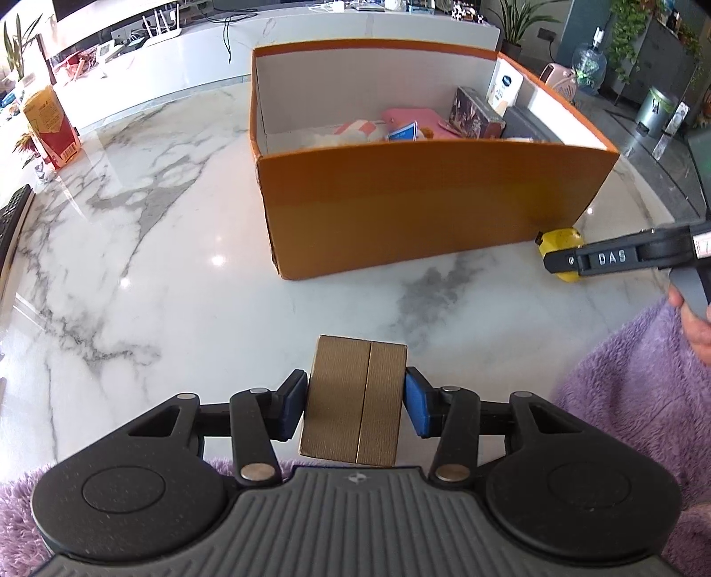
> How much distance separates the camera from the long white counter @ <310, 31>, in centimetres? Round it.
about 121 centimetres
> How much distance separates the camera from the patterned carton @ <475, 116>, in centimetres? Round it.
about 32 centimetres
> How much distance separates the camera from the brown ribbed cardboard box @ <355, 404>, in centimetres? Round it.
about 14 centimetres
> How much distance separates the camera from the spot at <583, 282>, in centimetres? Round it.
about 27 centimetres
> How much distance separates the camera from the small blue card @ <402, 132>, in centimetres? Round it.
about 25 centimetres
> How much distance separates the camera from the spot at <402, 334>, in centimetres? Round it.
about 24 centimetres
